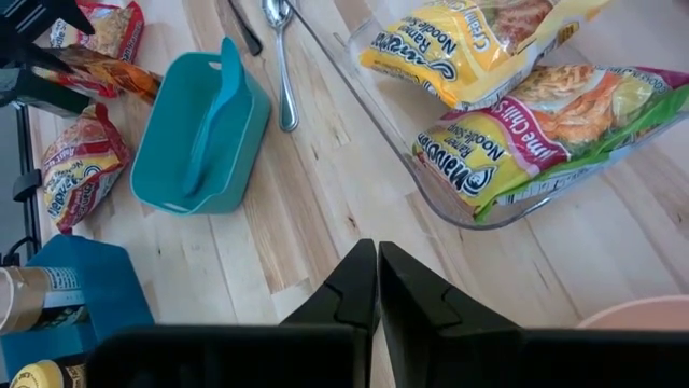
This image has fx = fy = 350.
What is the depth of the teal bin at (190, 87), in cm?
35.9
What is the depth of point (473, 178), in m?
0.20
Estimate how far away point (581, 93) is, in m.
0.18
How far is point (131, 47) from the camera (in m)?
0.46
